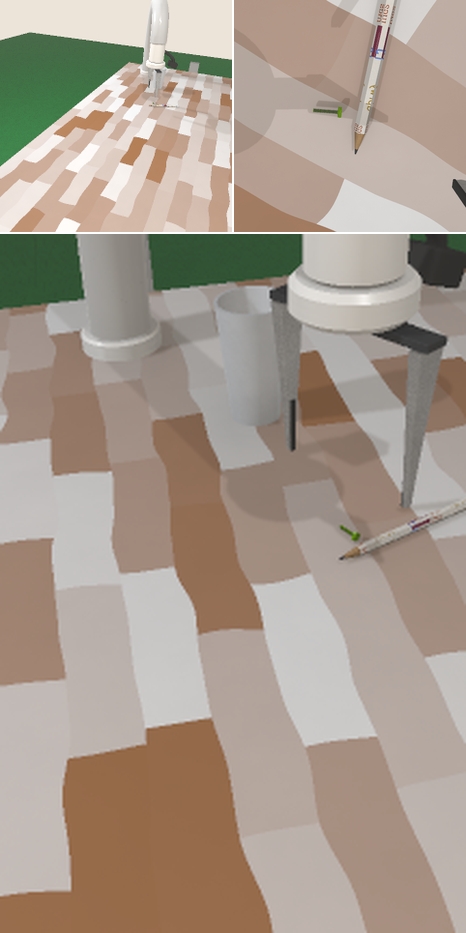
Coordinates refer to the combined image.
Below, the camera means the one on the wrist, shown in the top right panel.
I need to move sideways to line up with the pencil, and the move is two centimetres right.
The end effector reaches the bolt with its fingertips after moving one centimetre left, two centimetres up and six centimetres forward.
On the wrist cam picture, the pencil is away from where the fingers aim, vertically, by five centimetres up.
